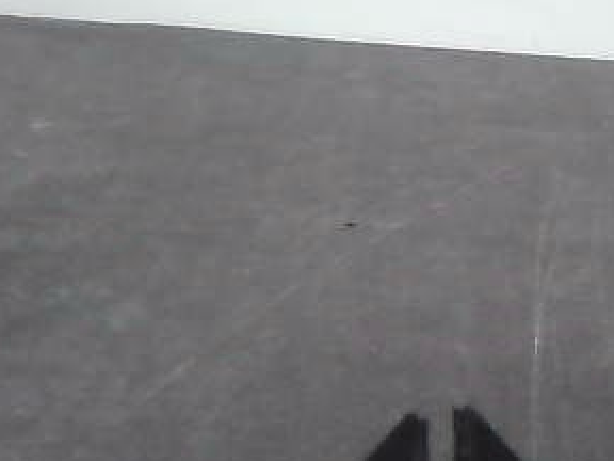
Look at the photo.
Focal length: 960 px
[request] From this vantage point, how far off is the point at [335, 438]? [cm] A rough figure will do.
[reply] Approximately 33 cm.
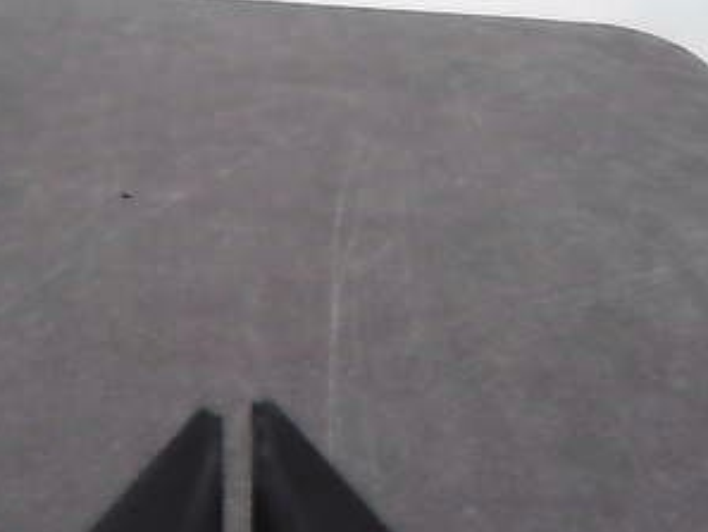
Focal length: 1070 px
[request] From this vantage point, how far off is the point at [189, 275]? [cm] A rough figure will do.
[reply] Approximately 41 cm.
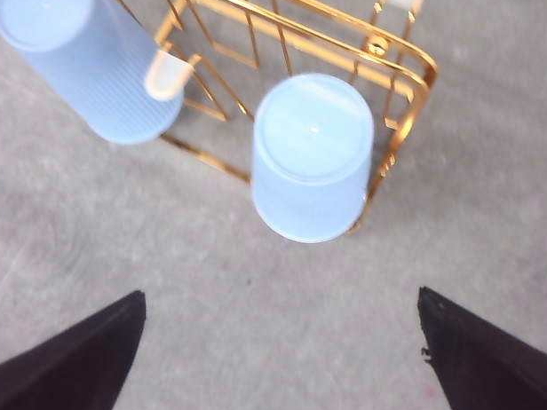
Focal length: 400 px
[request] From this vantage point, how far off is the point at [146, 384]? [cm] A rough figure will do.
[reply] Approximately 33 cm.
